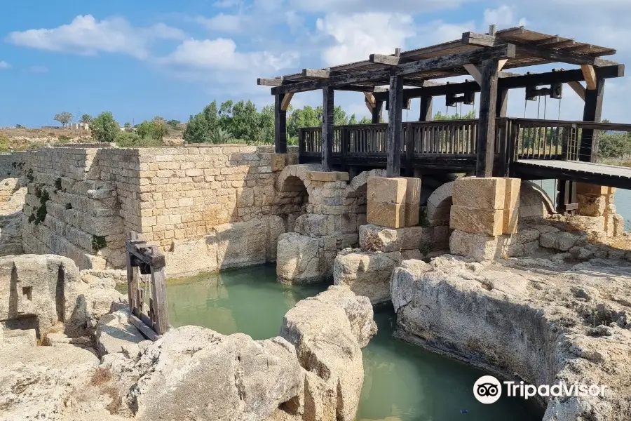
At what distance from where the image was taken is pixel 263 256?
39.1 ft

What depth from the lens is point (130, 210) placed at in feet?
34.2

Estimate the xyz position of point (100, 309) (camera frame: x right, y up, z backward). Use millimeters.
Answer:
(-2996, -1373, -6605)

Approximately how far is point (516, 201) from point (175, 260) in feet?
23.0

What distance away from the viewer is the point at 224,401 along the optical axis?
3.69 m

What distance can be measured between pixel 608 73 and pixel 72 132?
54137 millimetres

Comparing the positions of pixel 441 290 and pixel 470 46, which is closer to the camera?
pixel 441 290

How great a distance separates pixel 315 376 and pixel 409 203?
4958 mm

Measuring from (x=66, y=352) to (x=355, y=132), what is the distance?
735 cm

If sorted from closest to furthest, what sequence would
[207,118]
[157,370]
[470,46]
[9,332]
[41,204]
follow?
[157,370], [9,332], [470,46], [41,204], [207,118]

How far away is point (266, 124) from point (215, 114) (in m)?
3.16

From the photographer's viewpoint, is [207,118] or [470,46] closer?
[470,46]

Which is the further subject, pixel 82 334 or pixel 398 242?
pixel 398 242

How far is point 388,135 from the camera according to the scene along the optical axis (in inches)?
366

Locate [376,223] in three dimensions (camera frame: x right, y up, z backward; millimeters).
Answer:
(1194, -255, -9328)

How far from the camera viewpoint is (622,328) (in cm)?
472

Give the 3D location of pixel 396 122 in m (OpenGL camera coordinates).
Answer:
(1.57, 1.71, -9.21)

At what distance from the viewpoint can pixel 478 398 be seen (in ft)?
19.0

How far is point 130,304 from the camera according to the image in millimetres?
6203

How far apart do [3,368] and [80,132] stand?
52558mm

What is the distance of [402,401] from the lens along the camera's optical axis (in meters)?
5.91

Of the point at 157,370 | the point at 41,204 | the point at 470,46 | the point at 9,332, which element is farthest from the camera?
the point at 41,204

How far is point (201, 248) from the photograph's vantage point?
35.4ft
